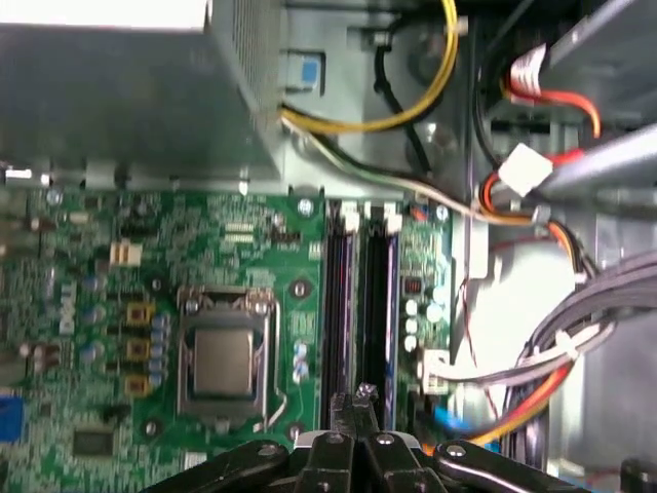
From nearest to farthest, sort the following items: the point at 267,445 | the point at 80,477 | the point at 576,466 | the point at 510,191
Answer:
the point at 267,445 < the point at 510,191 < the point at 80,477 < the point at 576,466

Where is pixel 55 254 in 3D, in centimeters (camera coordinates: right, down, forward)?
(-14.3, 0.1, 21.2)

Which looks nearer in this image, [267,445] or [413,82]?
[267,445]

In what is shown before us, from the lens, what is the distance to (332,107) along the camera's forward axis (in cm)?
22.9

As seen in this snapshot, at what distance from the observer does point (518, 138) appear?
22.5 centimetres

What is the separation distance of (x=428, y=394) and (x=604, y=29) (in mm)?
164

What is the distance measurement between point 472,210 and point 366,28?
0.120m

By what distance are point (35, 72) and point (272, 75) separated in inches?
3.63

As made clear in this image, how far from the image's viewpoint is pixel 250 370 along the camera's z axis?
0.683 ft

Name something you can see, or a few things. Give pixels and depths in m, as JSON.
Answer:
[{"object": "ram", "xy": [386, 298], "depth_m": 0.200}]

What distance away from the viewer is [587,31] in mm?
138

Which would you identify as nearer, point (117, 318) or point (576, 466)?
point (117, 318)

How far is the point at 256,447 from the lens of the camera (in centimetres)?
9.5

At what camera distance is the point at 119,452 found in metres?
0.211

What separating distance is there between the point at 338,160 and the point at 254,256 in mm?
66

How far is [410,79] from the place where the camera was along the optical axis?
9.04 inches

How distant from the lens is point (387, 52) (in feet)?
0.752

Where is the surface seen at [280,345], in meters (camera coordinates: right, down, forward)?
(-0.024, 0.049, 0.214)
